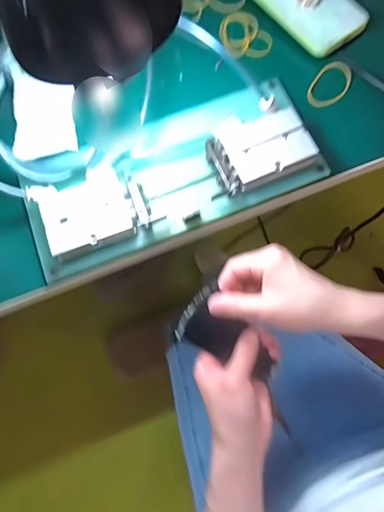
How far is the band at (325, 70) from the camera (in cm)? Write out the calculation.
Opposite edges: (347, 64), (313, 107)
Actual span ≈ 5.7 cm
Apparent span = √((347 - 313)² + (107 - 64)²) = 55 px
Focal length ≈ 370 px
Depth = focal length × actual span / apparent span = 370 × 5.7 / 55 = 38.3 cm
